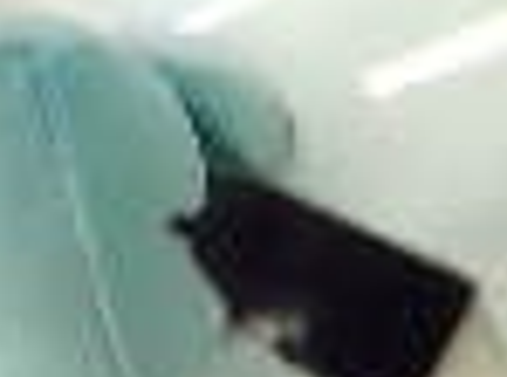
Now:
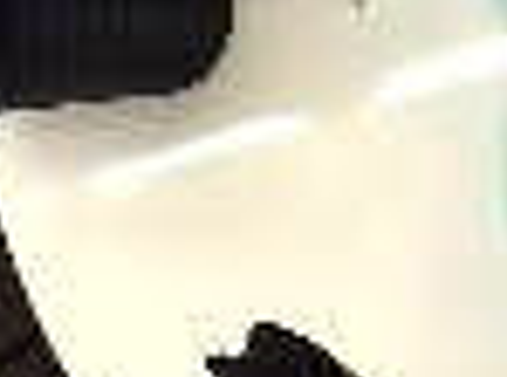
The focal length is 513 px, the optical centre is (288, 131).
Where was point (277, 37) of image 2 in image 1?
out of view
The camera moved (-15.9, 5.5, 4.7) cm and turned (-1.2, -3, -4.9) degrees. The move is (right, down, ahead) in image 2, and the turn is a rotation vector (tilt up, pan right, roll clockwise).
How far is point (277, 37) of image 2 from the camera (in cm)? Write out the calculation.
Match in image 1: out of view, so can't triangulate
Estimated depth ≈ 21.7 cm
